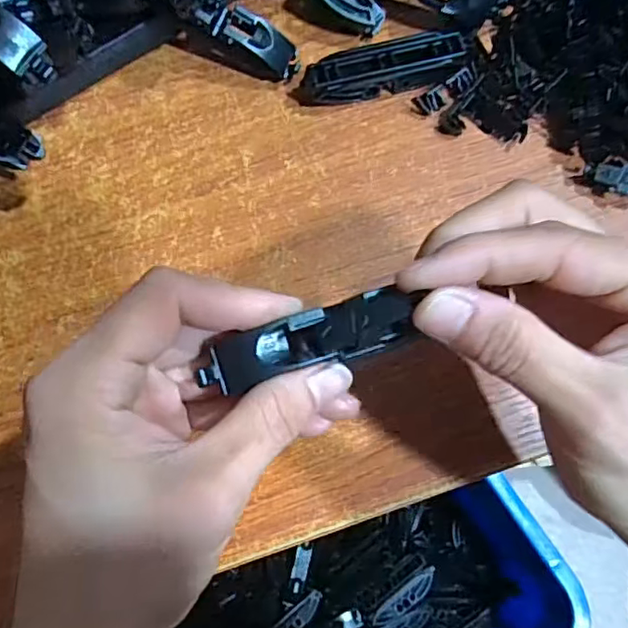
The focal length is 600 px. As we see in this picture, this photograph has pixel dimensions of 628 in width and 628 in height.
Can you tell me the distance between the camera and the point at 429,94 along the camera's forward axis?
0.286 meters

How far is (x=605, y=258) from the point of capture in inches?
6.06

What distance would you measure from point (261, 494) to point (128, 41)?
217 millimetres

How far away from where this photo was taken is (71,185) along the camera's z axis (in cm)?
27.9

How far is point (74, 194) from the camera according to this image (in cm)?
27.8

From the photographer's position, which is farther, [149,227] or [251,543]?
[149,227]

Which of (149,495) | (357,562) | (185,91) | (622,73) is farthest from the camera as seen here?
(357,562)

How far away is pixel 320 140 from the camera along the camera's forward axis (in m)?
0.287

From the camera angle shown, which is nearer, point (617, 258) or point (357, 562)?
point (617, 258)

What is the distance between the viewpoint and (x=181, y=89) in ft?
0.966

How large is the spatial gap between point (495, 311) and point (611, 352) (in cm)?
3.4

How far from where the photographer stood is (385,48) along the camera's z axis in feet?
0.919

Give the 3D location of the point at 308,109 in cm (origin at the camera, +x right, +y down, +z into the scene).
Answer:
(-0.3, -9.9, 29.1)

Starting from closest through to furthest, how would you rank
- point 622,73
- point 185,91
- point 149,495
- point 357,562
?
point 149,495, point 622,73, point 185,91, point 357,562

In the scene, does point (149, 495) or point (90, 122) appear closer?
point (149, 495)

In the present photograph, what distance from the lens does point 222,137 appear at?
28.7 cm

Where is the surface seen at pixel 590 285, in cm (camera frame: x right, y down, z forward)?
(7.1, -0.7, 15.5)

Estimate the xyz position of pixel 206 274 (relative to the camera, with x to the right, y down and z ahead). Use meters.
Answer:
(-0.048, -0.018, 0.267)

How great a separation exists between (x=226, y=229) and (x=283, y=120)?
6.3 cm

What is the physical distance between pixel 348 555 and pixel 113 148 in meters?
0.456

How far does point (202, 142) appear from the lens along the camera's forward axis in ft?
0.938

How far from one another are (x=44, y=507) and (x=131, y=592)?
29mm
